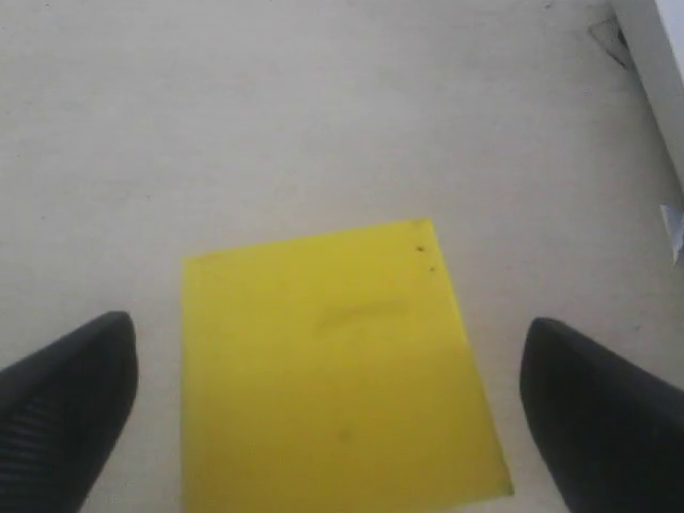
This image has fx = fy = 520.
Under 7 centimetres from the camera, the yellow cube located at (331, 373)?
no
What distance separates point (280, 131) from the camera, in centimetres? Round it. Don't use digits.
twenty-three centimetres
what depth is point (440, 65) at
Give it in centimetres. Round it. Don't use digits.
twenty-five centimetres
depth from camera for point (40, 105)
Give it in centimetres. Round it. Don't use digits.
twenty-five centimetres
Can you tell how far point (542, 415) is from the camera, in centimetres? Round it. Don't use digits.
eleven centimetres
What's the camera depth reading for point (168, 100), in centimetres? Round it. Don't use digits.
twenty-five centimetres
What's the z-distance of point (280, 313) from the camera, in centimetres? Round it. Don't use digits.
twelve centimetres
